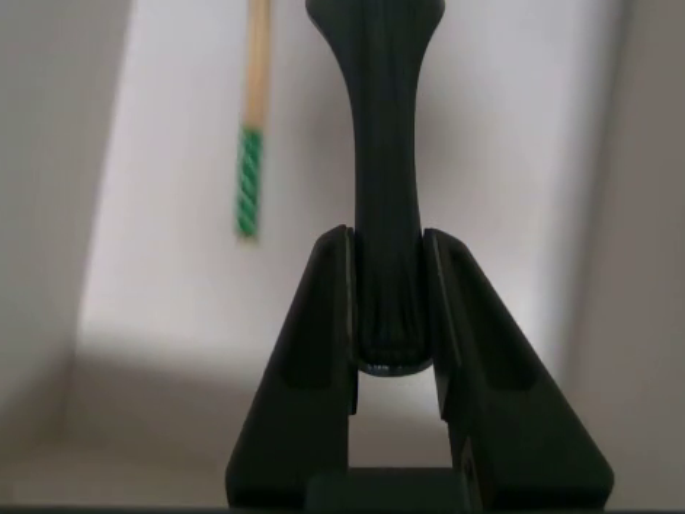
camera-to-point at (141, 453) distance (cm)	31.7
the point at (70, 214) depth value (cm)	29.9
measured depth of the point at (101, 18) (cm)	29.6
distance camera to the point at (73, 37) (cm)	27.5
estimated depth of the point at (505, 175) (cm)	30.9
